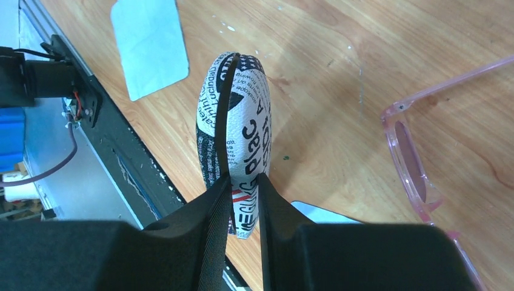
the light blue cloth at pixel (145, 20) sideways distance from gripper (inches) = 5 to the left
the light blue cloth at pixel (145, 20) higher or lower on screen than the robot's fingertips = higher
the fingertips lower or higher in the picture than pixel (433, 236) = higher
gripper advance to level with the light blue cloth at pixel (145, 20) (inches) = 10
